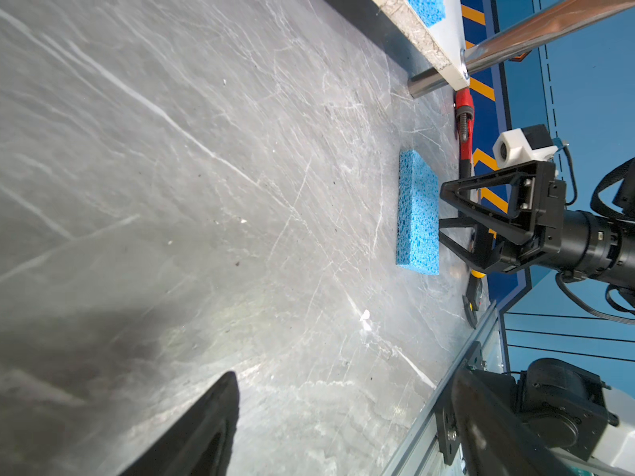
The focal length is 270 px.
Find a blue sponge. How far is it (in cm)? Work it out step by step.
Pixel: (418, 181)
Endpoints: (417, 271), (418, 153)
Span in the image = √((418 − 417)² + (271 − 153)²) = 118 px
Physical span ≈ 12.4 cm
Depth = focal length × physical span ÷ span in the image = 270 × 12.4 ÷ 118 = 28.4 cm
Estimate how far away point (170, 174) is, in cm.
11.6
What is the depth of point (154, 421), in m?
0.104
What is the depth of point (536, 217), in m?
0.221
